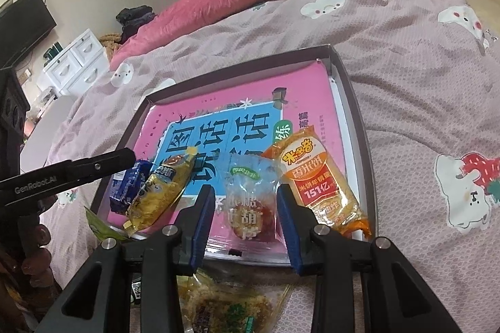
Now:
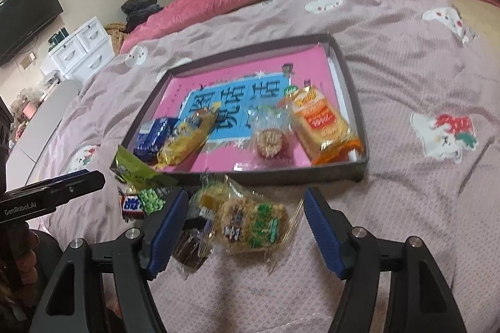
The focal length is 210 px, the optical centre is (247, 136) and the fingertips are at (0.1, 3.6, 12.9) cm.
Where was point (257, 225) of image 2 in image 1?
[228, 325]
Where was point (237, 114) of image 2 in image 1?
[217, 161]
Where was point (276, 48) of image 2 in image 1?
[266, 68]
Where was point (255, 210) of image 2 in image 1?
[225, 311]
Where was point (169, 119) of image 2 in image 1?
[142, 164]
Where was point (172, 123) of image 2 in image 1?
[147, 169]
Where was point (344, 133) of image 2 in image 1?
[348, 213]
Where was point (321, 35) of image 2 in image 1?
[321, 48]
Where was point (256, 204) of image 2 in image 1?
[227, 304]
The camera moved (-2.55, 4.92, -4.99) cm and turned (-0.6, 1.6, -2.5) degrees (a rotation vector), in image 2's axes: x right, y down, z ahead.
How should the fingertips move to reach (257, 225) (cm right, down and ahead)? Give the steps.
In image 1: (228, 325)
Lens distortion: too large to triangulate
Estimated depth ≈ 13.7 cm
Right of the camera ≈ 0.7 cm
Down from the camera ≈ 6.2 cm
Offset = (right, down, depth) - fingertips = (0.7, 6.2, 13.7) - (0.1, 3.6, 12.9) = (0.6, 2.6, 0.8) cm
Between the fingers? no
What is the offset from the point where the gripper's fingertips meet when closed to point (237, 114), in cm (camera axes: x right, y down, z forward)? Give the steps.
In image 1: (217, 161)
Lens distortion: small
With the camera's turn undone = (217, 161) rotated by (0.6, -1.6, 2.5) degrees = (210, 157)
Shift in y = 157 - 114 = 43 px
Pixels from centre = 157 - 136 = 21 px
Depth = (focal length * move down - pixels from centre * move ahead) / shift = (210 * 4.92 - 21 * (-4.99)) / 43 = (1033.2 - (-104.79)) / 43 = 1137.99 / 43 = 26.5 cm
Right of the camera = (x - centre x) * depth / focal length = (237 - 247) * 26.5 / 210 = -1.3 cm
Down from the camera = (y - centre y) * depth / focal length = (114 - 136) * 26.5 / 210 = -2.8 cm
Offset = (right, down, depth) - fingertips = (-1.3, -2.8, 26.5) - (0.1, 3.6, 12.9) = (-1.4, -6.4, 13.6) cm
Between the fingers? no
